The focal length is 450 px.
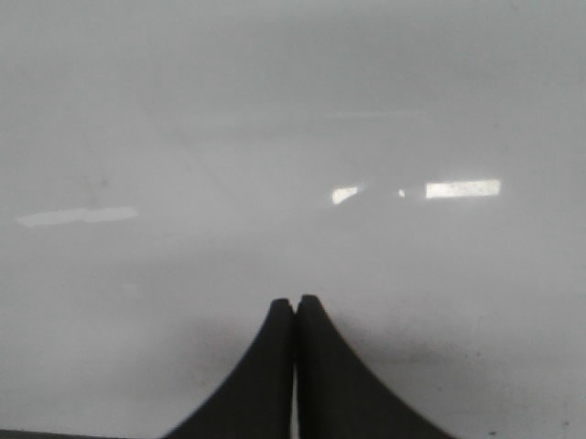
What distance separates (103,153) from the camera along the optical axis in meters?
0.181

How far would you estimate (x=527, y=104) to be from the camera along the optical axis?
146 mm

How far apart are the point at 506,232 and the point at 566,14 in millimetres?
71

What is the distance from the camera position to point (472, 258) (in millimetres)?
155

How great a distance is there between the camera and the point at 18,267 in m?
0.192

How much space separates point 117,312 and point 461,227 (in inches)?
5.43

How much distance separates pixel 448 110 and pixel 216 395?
11.9cm

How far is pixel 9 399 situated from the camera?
19.5 cm

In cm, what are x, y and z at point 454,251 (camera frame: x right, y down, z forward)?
(5.5, 1.5, 15.6)

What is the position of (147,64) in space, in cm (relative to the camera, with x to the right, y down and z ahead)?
(-5.7, -5.6, 17.2)

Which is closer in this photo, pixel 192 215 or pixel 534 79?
pixel 534 79

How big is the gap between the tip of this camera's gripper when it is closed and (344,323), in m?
0.054

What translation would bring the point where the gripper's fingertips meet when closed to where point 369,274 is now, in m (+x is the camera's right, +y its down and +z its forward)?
(0.026, -0.008, 0.045)

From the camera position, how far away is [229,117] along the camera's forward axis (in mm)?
168

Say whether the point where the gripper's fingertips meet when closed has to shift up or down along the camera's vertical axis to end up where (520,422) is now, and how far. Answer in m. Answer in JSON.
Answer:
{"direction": "down", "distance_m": 0.041}

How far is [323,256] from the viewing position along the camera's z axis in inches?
6.53

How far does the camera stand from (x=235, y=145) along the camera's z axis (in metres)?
0.169

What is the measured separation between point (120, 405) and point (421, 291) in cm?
13.0

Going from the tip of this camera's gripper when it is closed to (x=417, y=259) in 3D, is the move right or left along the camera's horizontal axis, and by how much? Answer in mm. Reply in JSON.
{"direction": "right", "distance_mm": 42}

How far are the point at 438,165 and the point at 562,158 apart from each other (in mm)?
38

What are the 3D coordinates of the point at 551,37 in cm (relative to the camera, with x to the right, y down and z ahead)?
(8.0, -5.4, 14.2)

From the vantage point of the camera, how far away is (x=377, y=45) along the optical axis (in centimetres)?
15.3

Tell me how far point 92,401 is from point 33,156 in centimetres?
10.4
